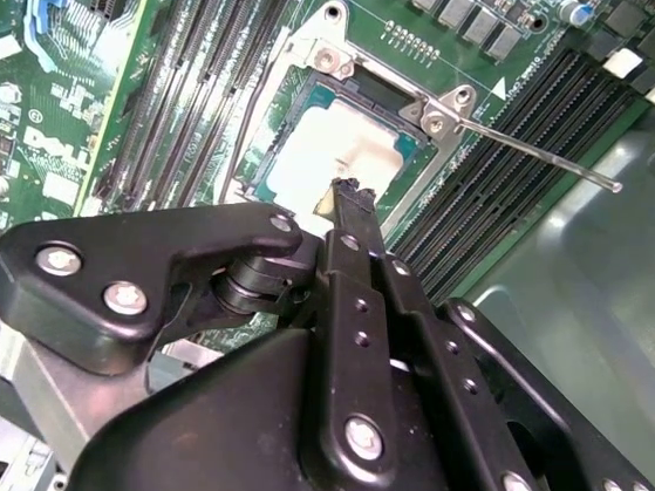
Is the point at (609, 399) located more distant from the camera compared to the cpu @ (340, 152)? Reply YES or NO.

NO

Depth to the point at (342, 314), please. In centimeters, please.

The depth of the point at (342, 314) is 8.8 centimeters.

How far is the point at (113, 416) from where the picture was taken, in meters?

The distance between the lens and the point at (113, 416) is 0.064 meters.

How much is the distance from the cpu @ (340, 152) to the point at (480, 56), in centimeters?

Measured point to point, the cpu @ (340, 152) and the point at (480, 56) are 5.9 centimeters apart.

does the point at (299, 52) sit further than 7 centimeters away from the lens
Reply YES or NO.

YES

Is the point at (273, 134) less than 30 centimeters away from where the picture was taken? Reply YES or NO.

YES

